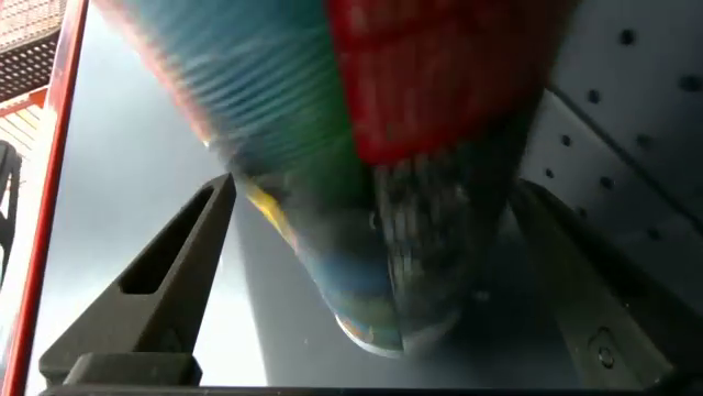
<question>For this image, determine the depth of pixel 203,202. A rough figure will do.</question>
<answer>10 centimetres</answer>
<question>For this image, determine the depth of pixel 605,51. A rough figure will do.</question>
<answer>14 centimetres</answer>
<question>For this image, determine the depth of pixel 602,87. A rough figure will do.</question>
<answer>14 centimetres</answer>
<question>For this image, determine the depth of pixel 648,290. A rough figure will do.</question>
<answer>7 centimetres</answer>
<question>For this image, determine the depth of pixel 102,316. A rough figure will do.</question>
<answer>7 centimetres</answer>
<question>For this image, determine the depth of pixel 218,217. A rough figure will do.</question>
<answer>10 centimetres</answer>
